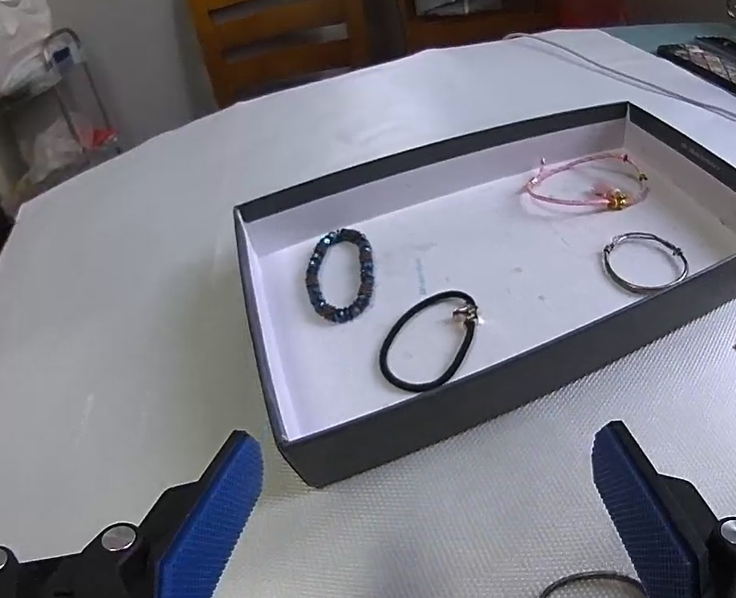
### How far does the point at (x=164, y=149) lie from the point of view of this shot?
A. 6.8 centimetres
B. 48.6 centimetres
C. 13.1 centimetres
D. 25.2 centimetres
B. 48.6 centimetres

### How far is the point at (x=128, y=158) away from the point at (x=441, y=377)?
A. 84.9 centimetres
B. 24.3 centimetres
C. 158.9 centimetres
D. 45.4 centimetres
D. 45.4 centimetres

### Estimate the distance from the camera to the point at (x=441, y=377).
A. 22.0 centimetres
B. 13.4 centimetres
A. 22.0 centimetres

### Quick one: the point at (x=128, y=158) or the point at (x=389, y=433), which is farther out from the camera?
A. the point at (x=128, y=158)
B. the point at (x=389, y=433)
A. the point at (x=128, y=158)

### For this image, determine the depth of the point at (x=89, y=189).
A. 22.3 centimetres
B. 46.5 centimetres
B. 46.5 centimetres

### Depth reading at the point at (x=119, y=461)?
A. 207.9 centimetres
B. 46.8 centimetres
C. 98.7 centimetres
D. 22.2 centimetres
D. 22.2 centimetres

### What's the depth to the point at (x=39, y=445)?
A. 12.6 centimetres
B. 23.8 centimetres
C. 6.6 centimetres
B. 23.8 centimetres

